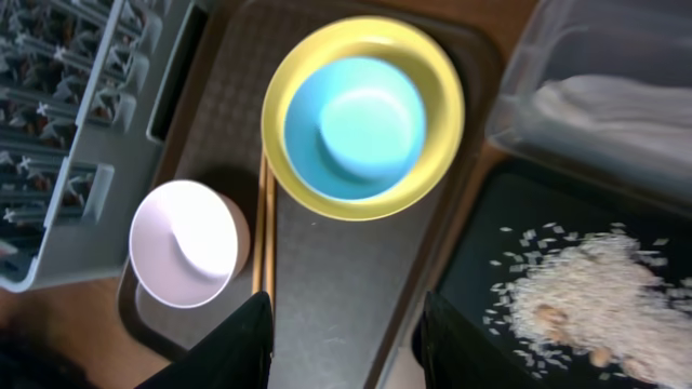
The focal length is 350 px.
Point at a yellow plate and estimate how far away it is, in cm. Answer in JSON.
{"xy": [383, 38], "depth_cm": 32.4}
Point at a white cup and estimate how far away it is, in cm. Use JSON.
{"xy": [188, 228], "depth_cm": 37.0}
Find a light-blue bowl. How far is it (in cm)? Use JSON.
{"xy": [354, 133], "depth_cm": 33.6}
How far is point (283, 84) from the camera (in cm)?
34.2
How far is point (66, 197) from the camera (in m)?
0.31
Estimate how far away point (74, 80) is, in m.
0.41
